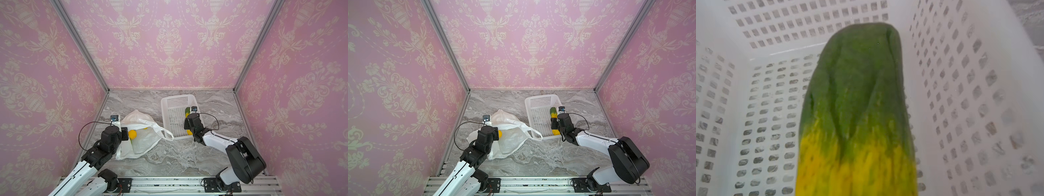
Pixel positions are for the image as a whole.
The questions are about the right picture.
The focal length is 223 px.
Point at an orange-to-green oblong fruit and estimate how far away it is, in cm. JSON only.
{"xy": [855, 107], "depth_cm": 8.1}
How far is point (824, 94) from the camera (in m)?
0.085
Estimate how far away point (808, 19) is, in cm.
24.0
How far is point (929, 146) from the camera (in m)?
0.190
